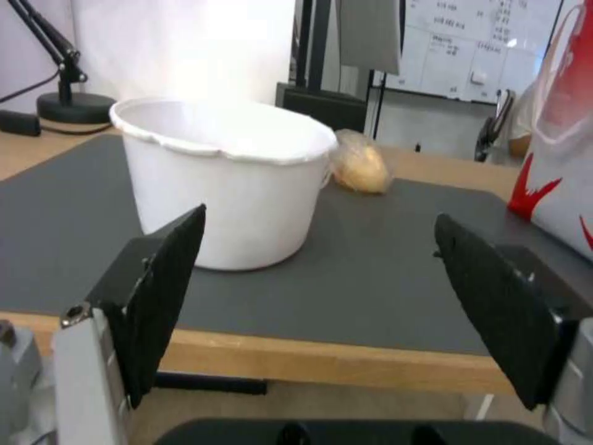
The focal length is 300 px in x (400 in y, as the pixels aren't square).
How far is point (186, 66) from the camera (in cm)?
78.7
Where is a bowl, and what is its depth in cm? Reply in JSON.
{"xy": [229, 180], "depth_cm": 23.9}
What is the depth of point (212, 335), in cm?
23.1
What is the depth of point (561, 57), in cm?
41.0
